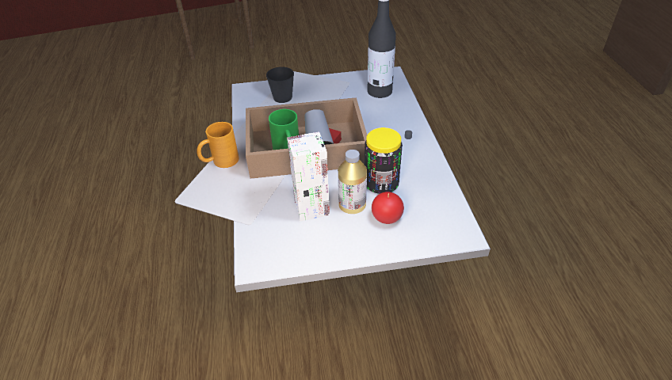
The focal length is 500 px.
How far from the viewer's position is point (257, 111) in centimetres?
132.8

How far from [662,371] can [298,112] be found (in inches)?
56.14

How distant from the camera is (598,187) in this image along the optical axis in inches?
87.45

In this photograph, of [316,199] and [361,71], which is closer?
[316,199]

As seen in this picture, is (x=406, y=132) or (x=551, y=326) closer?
(x=406, y=132)

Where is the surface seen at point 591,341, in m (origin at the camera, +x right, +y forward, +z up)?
(0.867, 1.686, -0.515)

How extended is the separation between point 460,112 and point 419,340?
137.9 cm

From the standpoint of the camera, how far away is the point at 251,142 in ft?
4.178

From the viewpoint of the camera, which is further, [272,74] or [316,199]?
[272,74]

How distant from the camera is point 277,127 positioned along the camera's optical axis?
4.026 ft

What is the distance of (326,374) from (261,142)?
80.6 centimetres

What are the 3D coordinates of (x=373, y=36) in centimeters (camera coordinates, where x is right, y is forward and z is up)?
(10.3, 136.1, 42.2)

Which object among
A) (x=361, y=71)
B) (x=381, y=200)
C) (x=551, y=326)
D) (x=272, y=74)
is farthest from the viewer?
(x=551, y=326)

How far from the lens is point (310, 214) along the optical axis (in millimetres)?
1126

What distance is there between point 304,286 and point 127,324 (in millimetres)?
644

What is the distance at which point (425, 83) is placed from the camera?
9.411 ft

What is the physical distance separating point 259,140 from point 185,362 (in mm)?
839

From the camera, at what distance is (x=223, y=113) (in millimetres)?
2701

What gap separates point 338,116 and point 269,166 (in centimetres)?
27.3

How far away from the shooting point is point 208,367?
1652mm

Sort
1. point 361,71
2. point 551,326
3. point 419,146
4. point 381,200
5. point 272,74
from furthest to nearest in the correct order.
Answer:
1. point 551,326
2. point 361,71
3. point 272,74
4. point 419,146
5. point 381,200

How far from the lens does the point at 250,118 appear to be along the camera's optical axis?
51.57 inches

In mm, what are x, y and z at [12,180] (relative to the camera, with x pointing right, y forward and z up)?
(-1531, 2351, 47)
